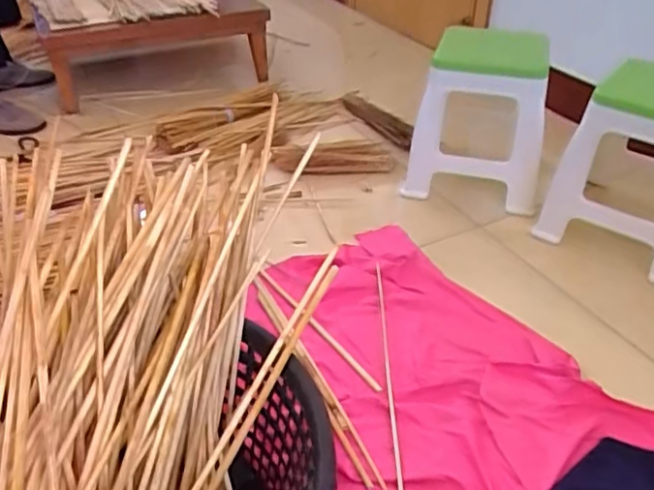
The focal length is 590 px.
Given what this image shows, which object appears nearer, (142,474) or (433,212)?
(142,474)

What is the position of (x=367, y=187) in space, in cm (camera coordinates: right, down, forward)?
(9.9, -13.9, 142.6)

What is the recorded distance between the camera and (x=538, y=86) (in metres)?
1.19

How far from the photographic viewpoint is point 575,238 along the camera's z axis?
47.62 inches

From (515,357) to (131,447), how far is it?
62.0 centimetres

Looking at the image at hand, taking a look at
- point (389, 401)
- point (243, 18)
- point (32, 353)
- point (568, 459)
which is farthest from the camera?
point (243, 18)

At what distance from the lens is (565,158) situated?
116.3 centimetres

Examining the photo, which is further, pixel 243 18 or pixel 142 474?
pixel 243 18

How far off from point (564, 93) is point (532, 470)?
2.750 ft

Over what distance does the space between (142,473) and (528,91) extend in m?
1.01

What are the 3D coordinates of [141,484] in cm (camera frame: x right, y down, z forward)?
(-19.4, 25.1, 62.3)

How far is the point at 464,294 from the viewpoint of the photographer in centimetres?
111.7

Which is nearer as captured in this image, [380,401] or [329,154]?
[380,401]

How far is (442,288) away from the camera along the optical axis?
1129mm

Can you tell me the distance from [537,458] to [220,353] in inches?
18.54

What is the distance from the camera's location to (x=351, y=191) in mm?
1423

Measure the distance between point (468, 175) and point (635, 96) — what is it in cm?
37.3

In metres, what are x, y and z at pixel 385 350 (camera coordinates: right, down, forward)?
(0.099, 0.179, 1.003)

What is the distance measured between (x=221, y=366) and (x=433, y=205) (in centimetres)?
79.8

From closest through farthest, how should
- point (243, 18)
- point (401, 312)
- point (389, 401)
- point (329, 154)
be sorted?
point (389, 401), point (401, 312), point (329, 154), point (243, 18)

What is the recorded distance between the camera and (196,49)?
1.94 m

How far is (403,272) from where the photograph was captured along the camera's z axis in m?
1.15

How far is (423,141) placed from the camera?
4.297 feet
